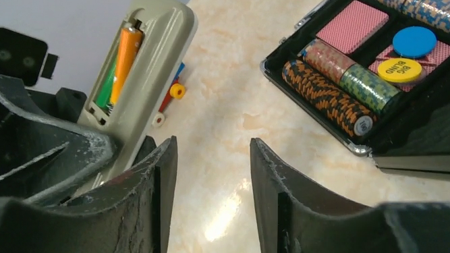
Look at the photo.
**Question:** How far are the tips of the gripper jaws from the orange battery at <131, 34>?
**Answer:** I'd put it at 70 mm.

**Question:** how far left or right do the fingers have to go to be in line with the black case at <436, 139>
**Answer:** Probably 198 mm to the right.

**Question:** fingertips to the green battery at <102, 100> under 100 mm?
**Answer:** yes

**Question:** Is the black case at <436, 139> beyond where the jaws end up after a 50 mm advance along their pointing direction?
**Answer:** yes

